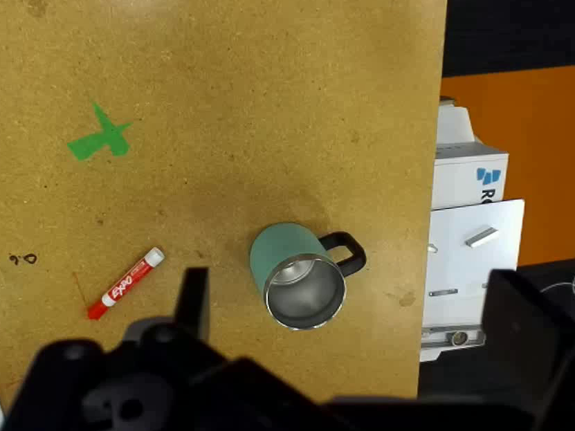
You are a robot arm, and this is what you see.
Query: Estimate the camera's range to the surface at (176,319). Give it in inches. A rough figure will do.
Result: 5 in.
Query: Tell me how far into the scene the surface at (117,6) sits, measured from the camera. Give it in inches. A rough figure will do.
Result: 20 in.
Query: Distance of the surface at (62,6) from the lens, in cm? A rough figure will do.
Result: 50 cm.
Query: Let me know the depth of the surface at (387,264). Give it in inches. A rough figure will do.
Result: 28 in.
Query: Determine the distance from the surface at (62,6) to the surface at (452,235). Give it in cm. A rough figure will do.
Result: 77 cm.
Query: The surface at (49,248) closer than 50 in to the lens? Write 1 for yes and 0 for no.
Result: 1
